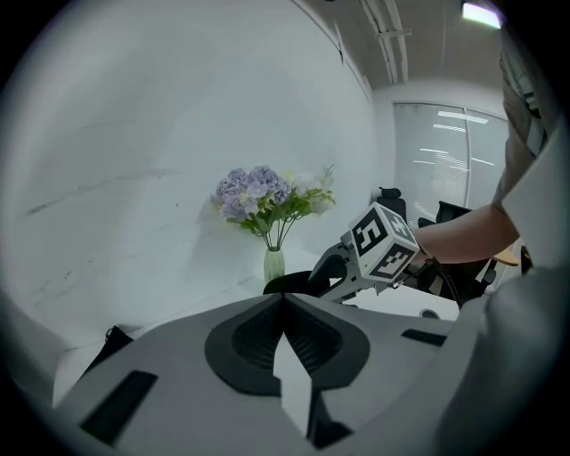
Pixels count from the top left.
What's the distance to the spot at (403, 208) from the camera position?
1.343 m
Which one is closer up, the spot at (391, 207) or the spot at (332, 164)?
the spot at (332, 164)
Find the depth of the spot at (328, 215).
0.690 m
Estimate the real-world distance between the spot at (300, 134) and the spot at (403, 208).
1.709 m
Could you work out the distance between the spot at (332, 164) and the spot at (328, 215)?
0.268 m
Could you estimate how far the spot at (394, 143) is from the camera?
1.242 m
